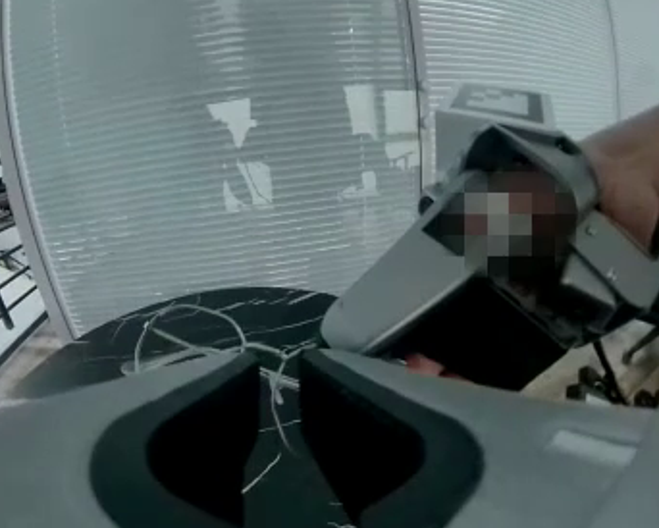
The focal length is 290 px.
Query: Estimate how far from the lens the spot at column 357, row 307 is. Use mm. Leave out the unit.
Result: 117
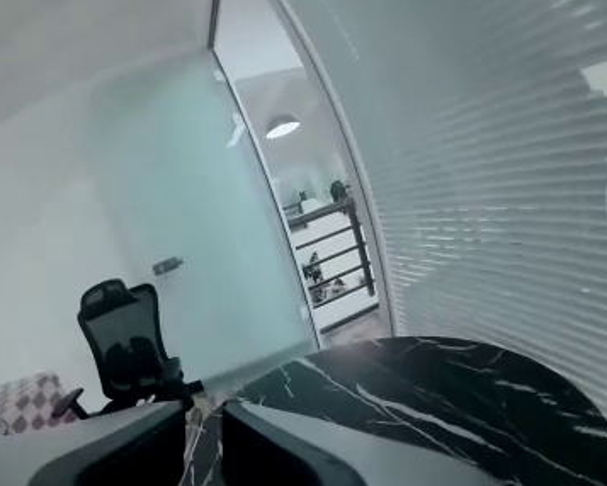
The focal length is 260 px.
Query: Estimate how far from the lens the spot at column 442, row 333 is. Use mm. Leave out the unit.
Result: 764
